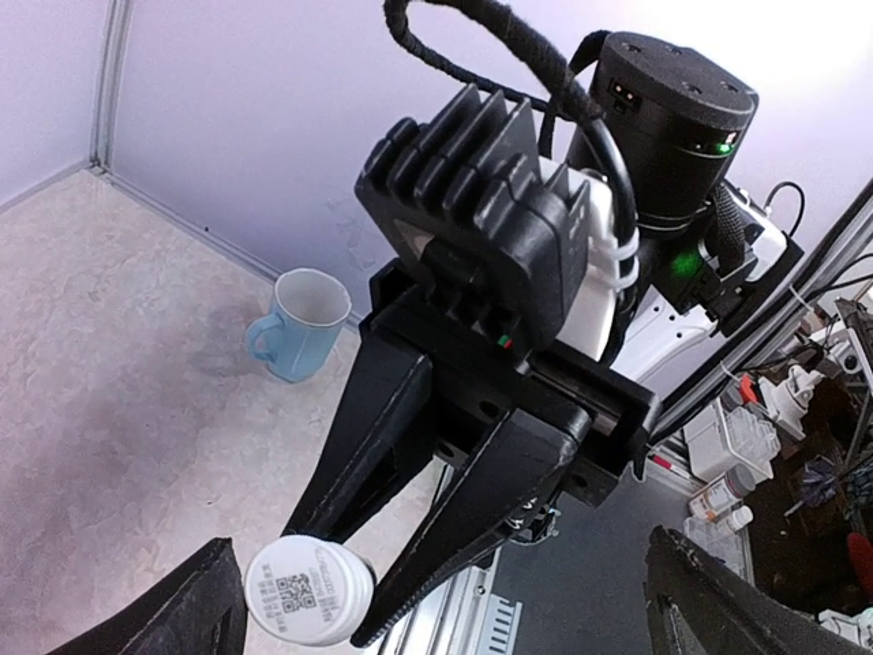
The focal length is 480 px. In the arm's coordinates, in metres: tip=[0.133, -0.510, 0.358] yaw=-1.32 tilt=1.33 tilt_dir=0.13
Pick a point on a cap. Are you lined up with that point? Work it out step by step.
Cap: at (310, 586)
Where the gripper would land if it went straight down: (405, 593)
Offset right in the image ≈ -0.025 m
Offset up in the image ≈ -0.004 m
Image right, in the arm's axes = (cos(yaw), sin(yaw)) = (cos(-1.32), sin(-1.32)) = (0.248, -0.969)
Image up, in the arm's axes = (-sin(yaw), cos(yaw)) = (0.969, 0.248)
Move = offset right × image right + offset up × image up = -0.025 × (0.248, -0.969) + (-0.004) × (0.969, 0.248) = (-0.010, 0.023) m
New position = tip + move = (0.133, -0.510) + (-0.010, 0.023) = (0.123, -0.487) m
Length of the move = √((-0.010)² + 0.023²) = 0.025 m
Lined up (within 0.02 m)? 0.025 ≥ 0.02, so no
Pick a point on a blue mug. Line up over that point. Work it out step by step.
Blue mug: at (295, 337)
Where the gripper would land if it went straight down: (405, 593)
Offset right in the image ≈ -0.037 m
Offset up in the image ≈ 0.309 m
Image right, in the arm's axes = (cos(yaw), sin(yaw)) = (cos(-1.32), sin(-1.32)) = (0.248, -0.969)
Image up, in the arm's axes = (-sin(yaw), cos(yaw)) = (0.969, 0.248)
Move = offset right × image right + offset up × image up = -0.037 × (0.248, -0.969) + 0.309 × (0.969, 0.248) = (0.290, 0.112) m
New position = tip + move = (0.133, -0.510) + (0.290, 0.112) = (0.423, -0.398) m
Length of the move = √(0.290² + 0.112²) = 0.311 m
Lined up before moving (within 0.02 m)? 0.311 ≥ 0.02, so no
